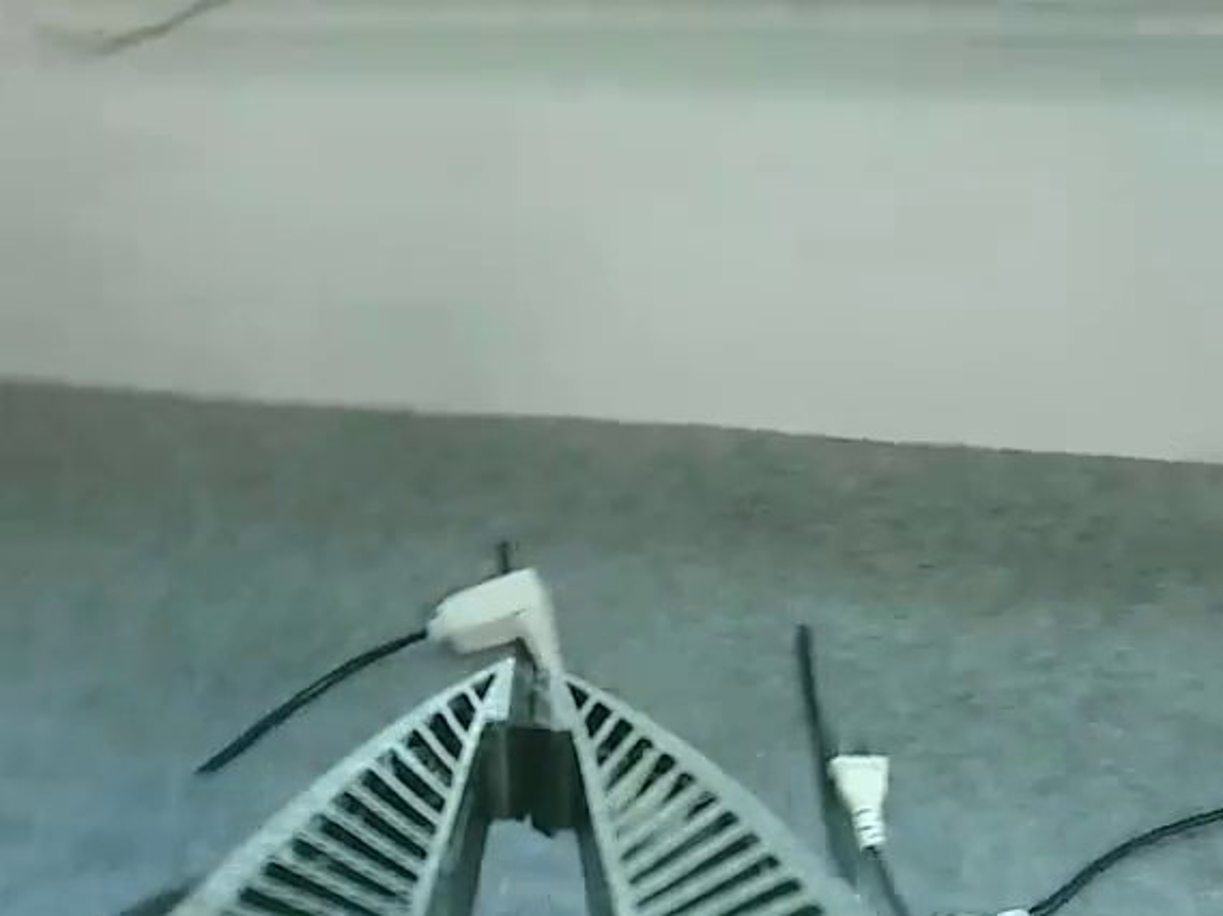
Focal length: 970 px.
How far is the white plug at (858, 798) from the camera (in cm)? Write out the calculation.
Real size ≈ 3.7 cm
Edge pixels: (858, 755), (858, 846)
Apparent size = 846 − 755 = 91 px
Depth = focal length × real size ÷ apparent size = 970 × 3.7 ÷ 91 = 39.4 cm
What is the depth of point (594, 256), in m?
0.503
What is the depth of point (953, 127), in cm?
42.1
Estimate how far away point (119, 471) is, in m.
0.599
